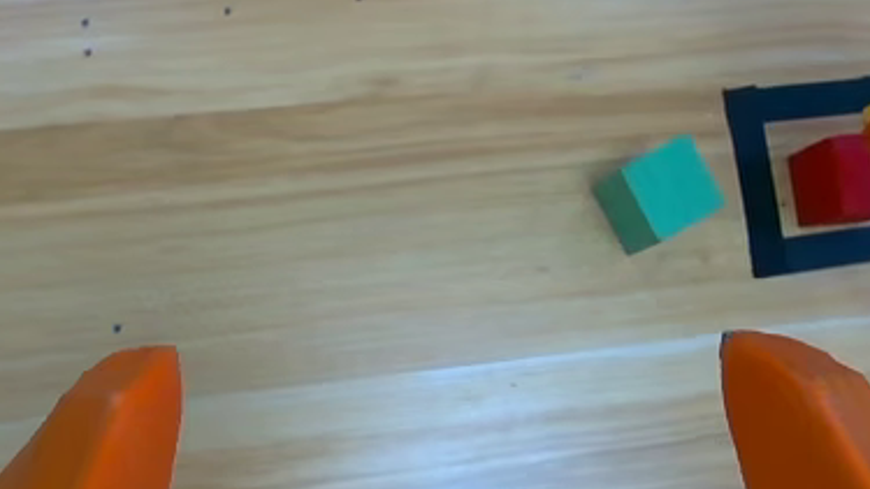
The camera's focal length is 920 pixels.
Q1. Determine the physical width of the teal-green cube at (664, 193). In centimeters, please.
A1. 5.3

